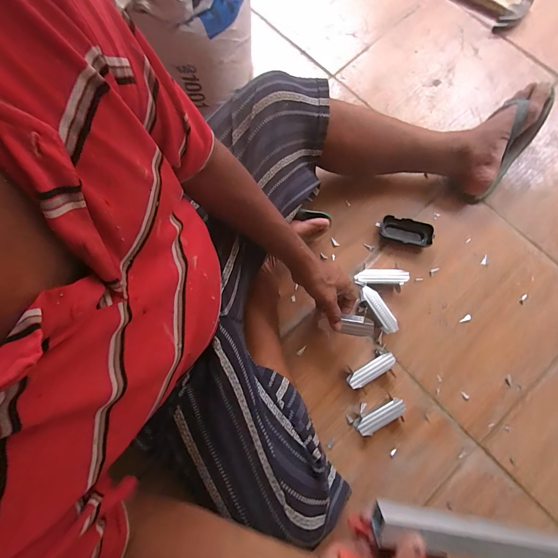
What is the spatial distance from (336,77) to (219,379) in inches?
30.24

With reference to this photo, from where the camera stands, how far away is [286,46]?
826mm

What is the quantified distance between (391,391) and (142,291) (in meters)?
0.517

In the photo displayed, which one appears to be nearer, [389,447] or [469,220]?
[389,447]

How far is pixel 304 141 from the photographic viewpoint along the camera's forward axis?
1.913ft

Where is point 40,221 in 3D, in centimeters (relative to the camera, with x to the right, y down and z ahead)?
(-15.1, -3.6, 20.0)

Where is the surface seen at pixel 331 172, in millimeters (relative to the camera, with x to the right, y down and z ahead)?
(115, -232, 687)

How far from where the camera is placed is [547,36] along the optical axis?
0.787 meters

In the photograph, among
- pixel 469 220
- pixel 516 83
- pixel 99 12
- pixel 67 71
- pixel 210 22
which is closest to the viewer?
pixel 67 71

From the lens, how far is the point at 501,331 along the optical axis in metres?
0.644

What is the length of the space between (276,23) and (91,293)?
0.924 meters

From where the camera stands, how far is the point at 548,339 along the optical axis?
632 mm

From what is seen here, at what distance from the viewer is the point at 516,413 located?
0.609m

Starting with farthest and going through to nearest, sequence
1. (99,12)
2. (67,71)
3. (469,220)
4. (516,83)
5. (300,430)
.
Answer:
(516,83) → (469,220) → (300,430) → (99,12) → (67,71)

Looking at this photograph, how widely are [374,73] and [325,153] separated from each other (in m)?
0.327

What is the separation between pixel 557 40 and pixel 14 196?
1.176m

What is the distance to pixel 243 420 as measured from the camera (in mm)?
470

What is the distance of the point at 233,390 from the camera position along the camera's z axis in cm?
47.9

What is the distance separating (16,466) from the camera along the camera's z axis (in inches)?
7.80

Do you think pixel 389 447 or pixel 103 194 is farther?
pixel 389 447

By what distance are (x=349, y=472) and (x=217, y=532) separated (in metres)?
0.301

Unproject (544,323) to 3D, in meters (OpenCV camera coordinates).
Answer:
(0.538, 0.091, 0.639)
